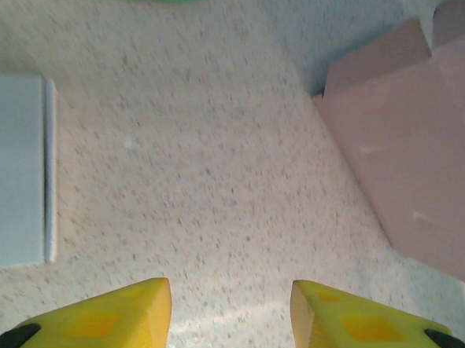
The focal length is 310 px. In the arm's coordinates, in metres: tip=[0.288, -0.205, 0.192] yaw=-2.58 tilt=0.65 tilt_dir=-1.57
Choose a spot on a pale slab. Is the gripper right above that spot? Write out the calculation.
Pale slab: at (10, 169)
Spot straight below the gripper: (152, 235)
Error right in the picture ≈ -0.098 m
Error up in the picture ≈ 0.049 m
Picture right, in the arm's axes = (cos(yaw), sin(yaw)) = (cos(-2.58), sin(-2.58)) = (-0.846, -0.533)
Picture up, in the arm's axes = (-sin(yaw), cos(yaw)) = (0.533, -0.846)
Move = error right * picture right + error up * picture up = -0.098 * (-0.846, -0.533) + 0.049 * (0.533, -0.846) = (0.109, 0.011) m
New position = tip + move = (0.288, -0.205) + (0.109, 0.011) = (0.397, -0.194) m
Length of the move = sqrt(0.109^2 + 0.011^2) = 0.110 m
Lined up (within 0.02 m)? 0.110 >= 0.02, so no
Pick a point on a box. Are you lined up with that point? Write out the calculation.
Box: at (415, 169)
Spot straight below the gripper: (152, 235)
Error right in the picture ≈ 0.193 m
Error up in the picture ≈ 0.056 m
Picture right, in the arm's axes = (cos(yaw), sin(yaw)) = (cos(-2.58), sin(-2.58)) = (-0.846, -0.533)
Picture up, in the arm's axes = (-sin(yaw), cos(yaw)) = (0.533, -0.846)
Move = error right * picture right + error up * picture up = 0.193 * (-0.846, -0.533) + 0.056 * (0.533, -0.846) = (-0.133, -0.150) m
New position = tip + move = (0.288, -0.205) + (-0.133, -0.150) = (0.155, -0.355) m
Length of the move = sqrt((-0.133)^2 + (-0.150)^2) = 0.200 m
Lined up (within 0.02 m)? 0.200 >= 0.02, so no
